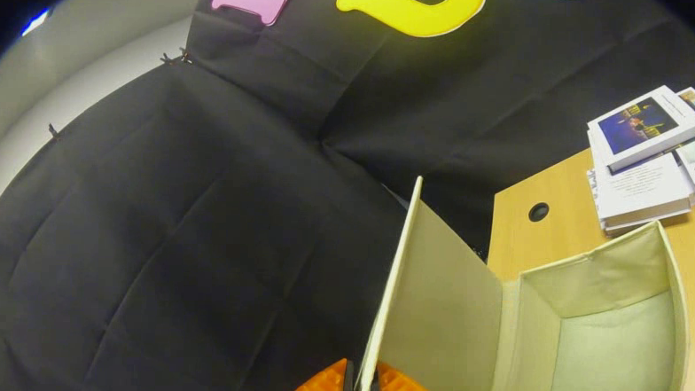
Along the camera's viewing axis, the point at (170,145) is 70 cm out.
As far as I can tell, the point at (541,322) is 27 cm from the camera.
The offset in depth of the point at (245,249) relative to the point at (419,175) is -22 cm.
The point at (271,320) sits 61 cm from the camera.
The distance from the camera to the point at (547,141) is 61 cm.
